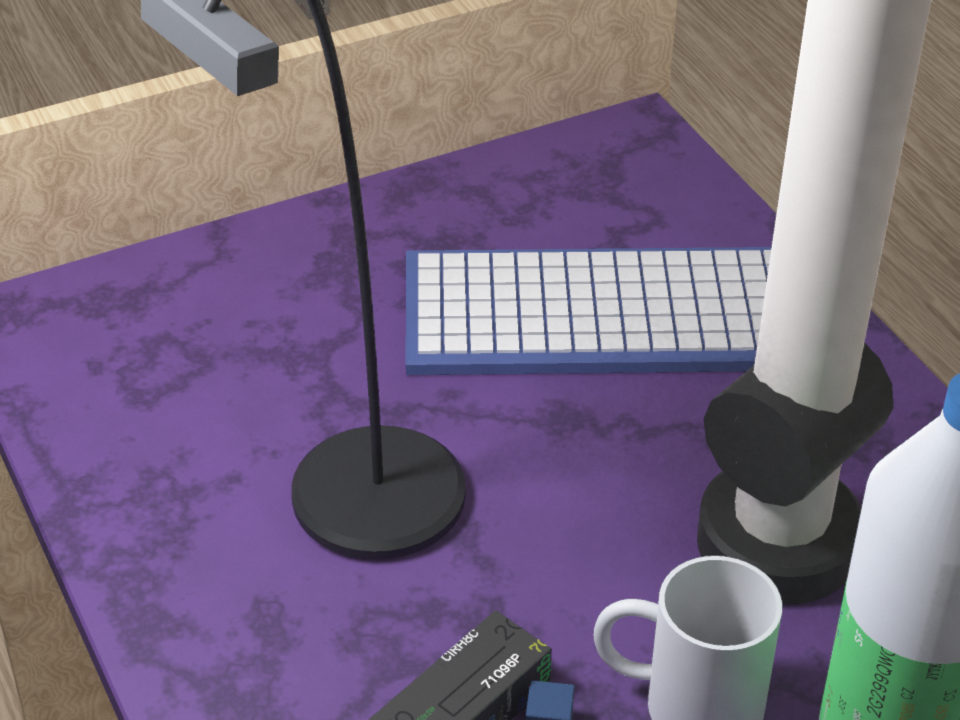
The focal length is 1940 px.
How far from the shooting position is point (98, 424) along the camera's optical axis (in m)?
1.372

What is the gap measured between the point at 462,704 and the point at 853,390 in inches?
11.85

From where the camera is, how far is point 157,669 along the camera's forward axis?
1.212 m

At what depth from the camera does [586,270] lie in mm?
1475

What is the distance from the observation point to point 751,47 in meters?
3.053

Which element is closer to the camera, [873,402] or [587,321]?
[873,402]

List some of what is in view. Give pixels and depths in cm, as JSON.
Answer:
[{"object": "mug", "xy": [709, 616], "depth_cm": 118.7}]

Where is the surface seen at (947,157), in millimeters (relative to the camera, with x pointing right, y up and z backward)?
(685, 297, -2842)

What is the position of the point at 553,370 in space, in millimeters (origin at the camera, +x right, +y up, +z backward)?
(53, -8, -1410)

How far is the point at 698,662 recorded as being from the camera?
111.4 cm

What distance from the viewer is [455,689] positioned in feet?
3.794

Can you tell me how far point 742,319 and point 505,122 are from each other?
1.000 feet

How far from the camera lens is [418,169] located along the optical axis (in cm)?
159.6

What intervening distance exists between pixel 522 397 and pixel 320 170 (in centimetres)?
29.2

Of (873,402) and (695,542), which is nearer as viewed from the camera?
(873,402)

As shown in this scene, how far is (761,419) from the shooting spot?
3.825 feet

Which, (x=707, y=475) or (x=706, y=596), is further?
(x=707, y=475)

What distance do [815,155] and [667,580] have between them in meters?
0.267
